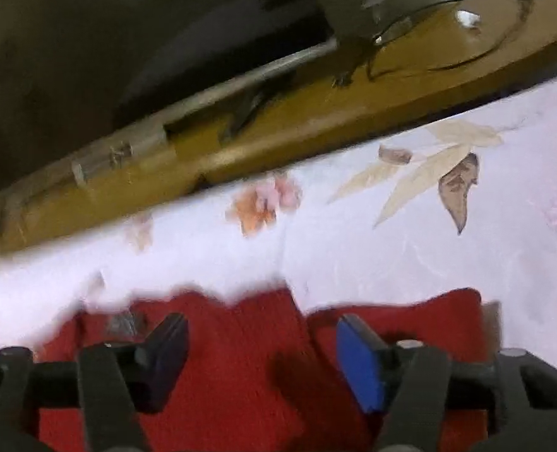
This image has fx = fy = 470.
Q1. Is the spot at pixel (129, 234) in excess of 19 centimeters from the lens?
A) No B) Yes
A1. B)

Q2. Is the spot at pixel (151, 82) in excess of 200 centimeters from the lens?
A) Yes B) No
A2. B)

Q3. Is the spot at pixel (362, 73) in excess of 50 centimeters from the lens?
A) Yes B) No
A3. A)

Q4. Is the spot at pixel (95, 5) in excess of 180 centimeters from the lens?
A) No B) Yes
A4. A)

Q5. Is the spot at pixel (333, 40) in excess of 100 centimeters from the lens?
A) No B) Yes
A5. A)

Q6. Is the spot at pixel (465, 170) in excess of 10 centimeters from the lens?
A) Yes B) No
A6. A)

